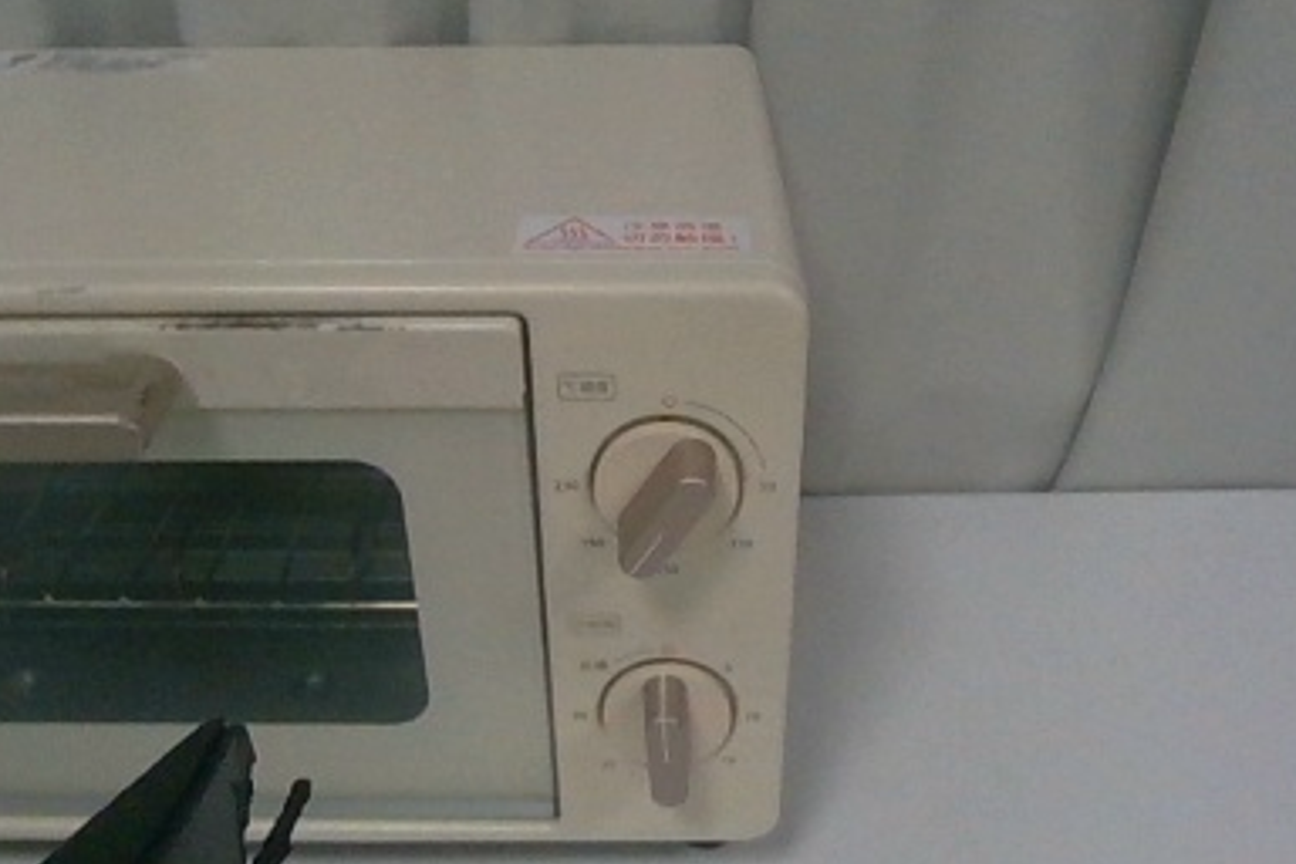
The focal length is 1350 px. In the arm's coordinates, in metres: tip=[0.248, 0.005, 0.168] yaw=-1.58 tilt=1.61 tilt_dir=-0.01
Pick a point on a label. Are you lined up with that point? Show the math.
Label: at (545, 234)
Spot straight below the gripper: below the image
Gap right in the image ≈ -0.030 m
Gap up in the image ≈ 0.226 m
Image right, in the arm's axes = (cos(yaw), sin(yaw)) = (cos(-1.58), sin(-1.58)) = (-0.009, -1.000)
Image up, in the arm's axes = (-sin(yaw), cos(yaw)) = (1.000, -0.009)
Move = gap right × image right + gap up × image up = -0.030 × (-0.009, -1.000) + 0.226 × (1.000, -0.009) = (0.226, 0.028) m
Target = tip + move = (0.248, 0.005) + (0.226, 0.028) = (0.474, 0.033) m
Distance to move = √(0.226² + 0.028²) = 0.228 m
Lined up (within 0.02 m)? 0.228 ≥ 0.02, so no
